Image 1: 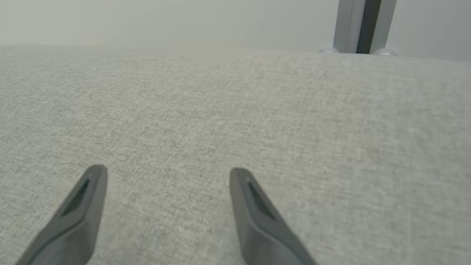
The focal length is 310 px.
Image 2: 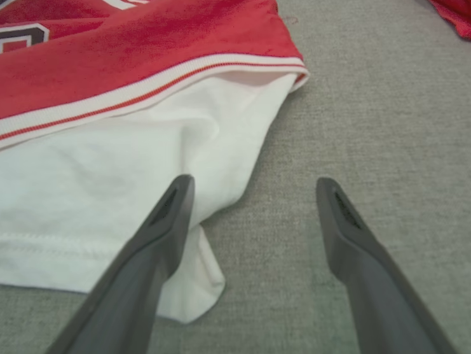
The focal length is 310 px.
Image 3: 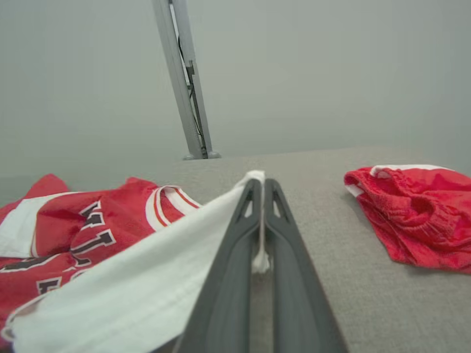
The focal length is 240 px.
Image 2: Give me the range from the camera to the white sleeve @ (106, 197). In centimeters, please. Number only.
12.0
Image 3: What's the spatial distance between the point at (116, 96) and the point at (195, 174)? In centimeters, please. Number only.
45.5
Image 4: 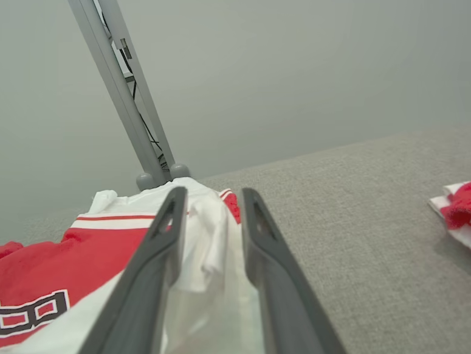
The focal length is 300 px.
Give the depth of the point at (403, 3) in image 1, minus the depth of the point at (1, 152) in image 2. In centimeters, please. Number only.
35.0
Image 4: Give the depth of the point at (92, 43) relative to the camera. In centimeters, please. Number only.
50.9
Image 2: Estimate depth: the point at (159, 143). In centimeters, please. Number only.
12.5
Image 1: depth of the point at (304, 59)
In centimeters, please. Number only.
23.1
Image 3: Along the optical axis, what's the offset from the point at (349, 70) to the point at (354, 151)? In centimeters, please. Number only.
-22.0
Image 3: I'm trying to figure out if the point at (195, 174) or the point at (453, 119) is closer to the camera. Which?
point at (195, 174)
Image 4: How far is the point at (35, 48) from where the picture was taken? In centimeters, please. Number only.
50.3
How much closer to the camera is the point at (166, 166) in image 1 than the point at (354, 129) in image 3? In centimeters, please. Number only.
54.2
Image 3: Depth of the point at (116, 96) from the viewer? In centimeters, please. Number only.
69.1
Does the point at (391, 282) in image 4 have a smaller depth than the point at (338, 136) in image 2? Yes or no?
no
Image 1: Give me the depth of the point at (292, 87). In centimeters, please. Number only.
20.0
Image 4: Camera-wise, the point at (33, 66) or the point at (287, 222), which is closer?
point at (287, 222)
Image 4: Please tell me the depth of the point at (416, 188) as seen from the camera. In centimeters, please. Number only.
24.0
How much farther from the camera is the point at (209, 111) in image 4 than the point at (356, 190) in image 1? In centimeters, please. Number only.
46.7
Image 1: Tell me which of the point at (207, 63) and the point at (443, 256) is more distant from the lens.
point at (207, 63)
